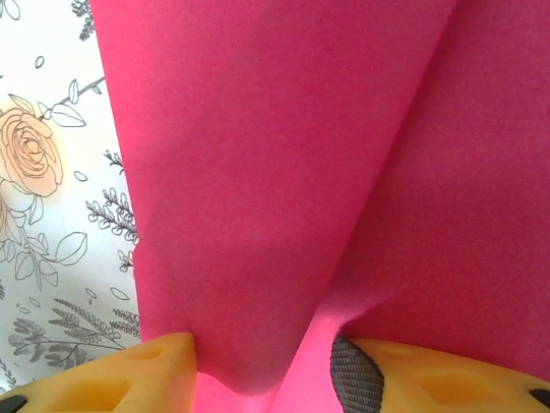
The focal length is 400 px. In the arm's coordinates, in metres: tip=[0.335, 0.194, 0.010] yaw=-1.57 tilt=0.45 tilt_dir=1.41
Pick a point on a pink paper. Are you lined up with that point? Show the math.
Pink paper: pixel (262, 96)
Spot straight below the gripper: (276, 348)
Error right in the image: about 0.000 m
Error up in the image: about 0.059 m
Image right, in the arm's axes = (cos(yaw), sin(yaw)) = (cos(-1.57), sin(-1.57)) = (0.001, -1.000)
Image up, in the arm's axes = (-sin(yaw), cos(yaw)) = (1.000, 0.001)
Move = error right * image right + error up * image up = 0.000 * (0.001, -1.000) + 0.059 * (1.000, 0.001) = (0.059, 0.000) m
Target = tip + move = (0.335, 0.194) + (0.059, 0.000) = (0.394, 0.194) m
Length of the move = sqrt(0.059^2 + 0.000^2) = 0.059 m
Lined up (within 0.02 m)? 0.059 >= 0.02, so no
